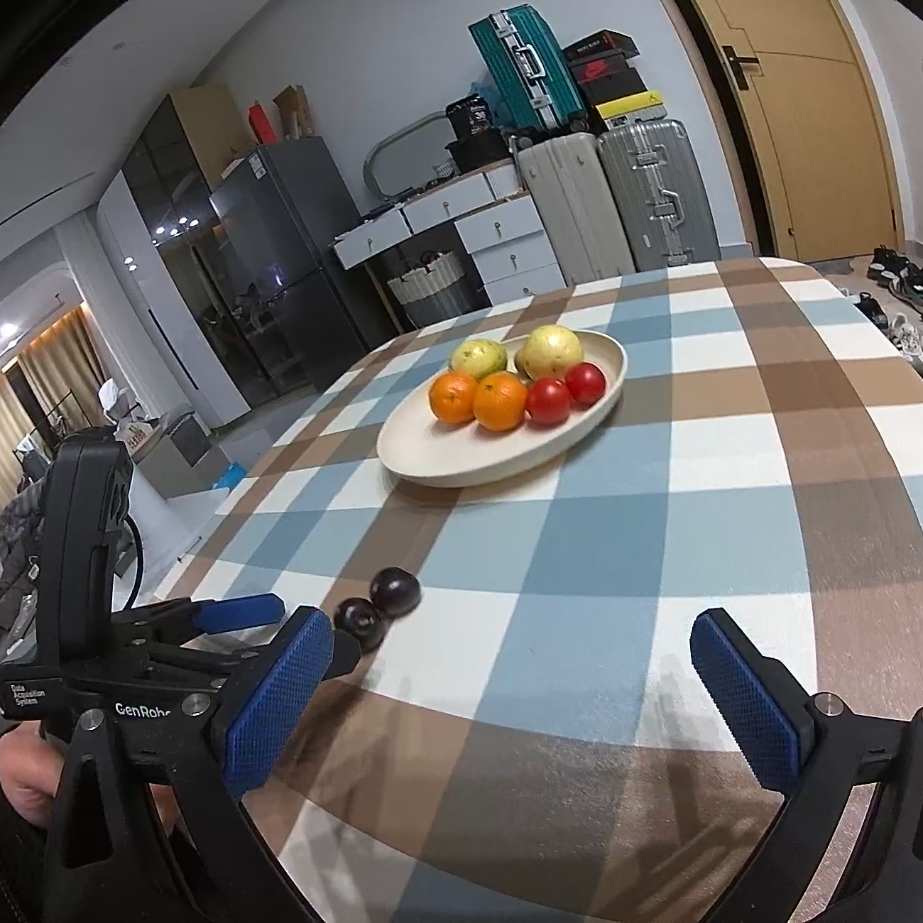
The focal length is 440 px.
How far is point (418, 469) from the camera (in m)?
0.33
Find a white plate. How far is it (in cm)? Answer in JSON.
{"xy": [422, 450], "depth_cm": 35.1}
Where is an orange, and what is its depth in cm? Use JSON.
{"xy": [500, 395], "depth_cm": 30.7}
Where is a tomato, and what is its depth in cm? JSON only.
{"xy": [548, 398], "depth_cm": 29.3}
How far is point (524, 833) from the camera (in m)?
0.12
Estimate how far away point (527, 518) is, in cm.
25.0
